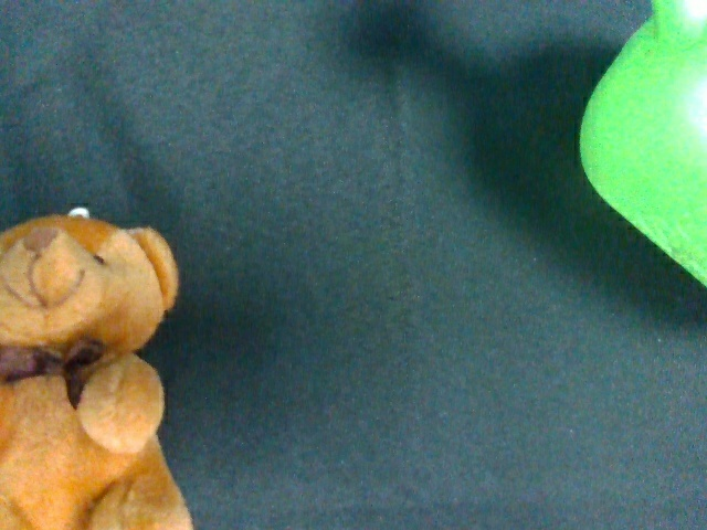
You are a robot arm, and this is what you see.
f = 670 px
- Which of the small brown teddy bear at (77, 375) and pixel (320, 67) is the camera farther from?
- It's pixel (320, 67).
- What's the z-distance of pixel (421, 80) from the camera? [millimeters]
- Maybe 230 millimeters.
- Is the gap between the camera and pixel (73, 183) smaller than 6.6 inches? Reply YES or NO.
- NO
